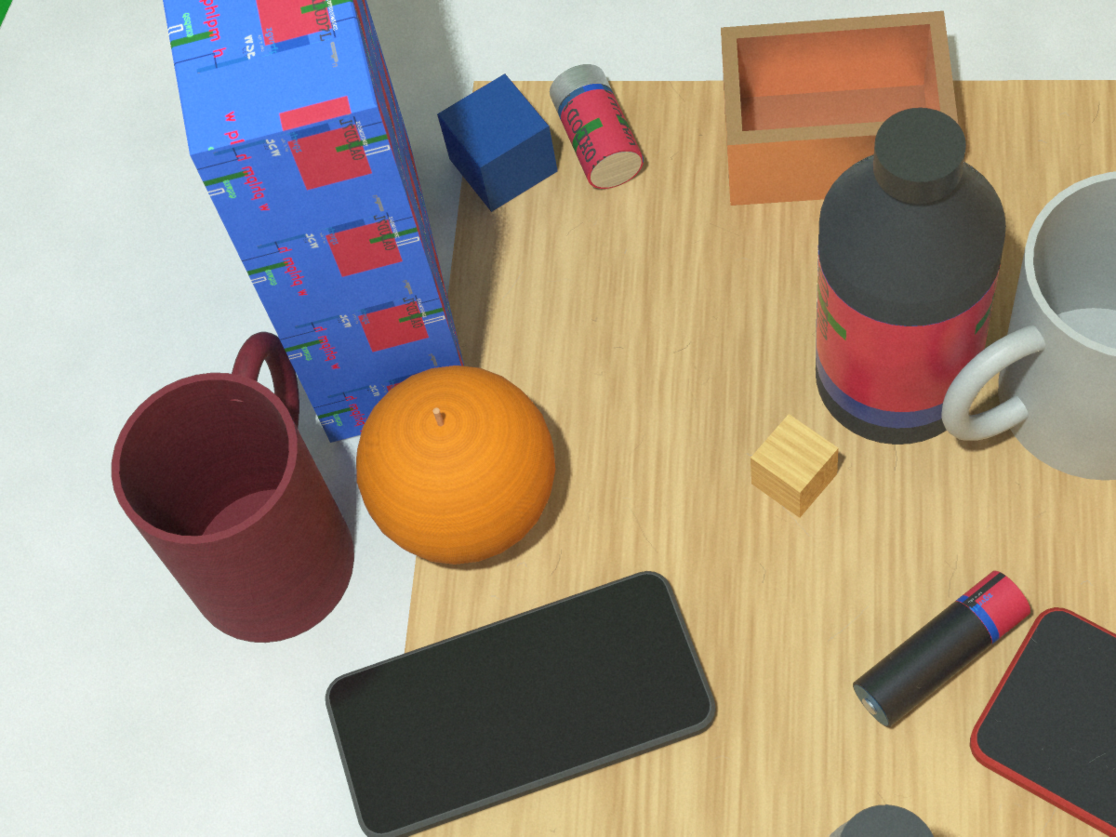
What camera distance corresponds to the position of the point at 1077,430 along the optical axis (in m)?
0.71

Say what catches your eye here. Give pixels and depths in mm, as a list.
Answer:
- block [498, 142]: 806 mm
- battery [596, 126]: 816 mm

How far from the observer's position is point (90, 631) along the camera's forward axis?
2.504 feet

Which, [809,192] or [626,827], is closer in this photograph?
[626,827]

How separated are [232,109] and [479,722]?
9.92 inches

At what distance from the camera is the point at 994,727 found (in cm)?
69.7

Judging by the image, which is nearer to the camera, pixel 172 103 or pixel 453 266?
pixel 453 266

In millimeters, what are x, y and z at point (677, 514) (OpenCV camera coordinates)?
(48, 38, 758)

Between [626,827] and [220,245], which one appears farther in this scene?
[220,245]

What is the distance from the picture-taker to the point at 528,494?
2.346 feet

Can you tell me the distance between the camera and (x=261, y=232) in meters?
0.65

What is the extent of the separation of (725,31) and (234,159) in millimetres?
275

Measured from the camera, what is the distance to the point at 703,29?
0.87 metres

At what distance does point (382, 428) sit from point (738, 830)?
7.85 inches

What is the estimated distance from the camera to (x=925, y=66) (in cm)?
82.2

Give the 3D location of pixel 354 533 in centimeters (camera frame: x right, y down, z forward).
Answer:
(-8.2, 4.7, 77.0)

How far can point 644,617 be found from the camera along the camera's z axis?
731 millimetres

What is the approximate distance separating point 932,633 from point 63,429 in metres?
0.37
